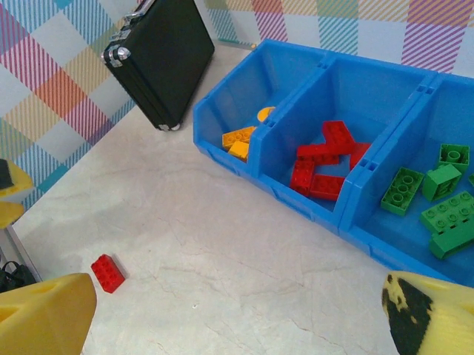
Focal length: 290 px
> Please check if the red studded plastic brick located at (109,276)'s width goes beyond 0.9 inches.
Yes.
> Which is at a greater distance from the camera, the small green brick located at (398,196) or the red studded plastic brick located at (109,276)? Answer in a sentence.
Given the small green brick located at (398,196) and the red studded plastic brick located at (109,276), the farther one from the lens is the red studded plastic brick.
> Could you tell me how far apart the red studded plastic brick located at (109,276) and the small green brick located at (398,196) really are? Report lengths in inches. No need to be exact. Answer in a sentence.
The red studded plastic brick located at (109,276) and the small green brick located at (398,196) sit about 18 inches from each other.
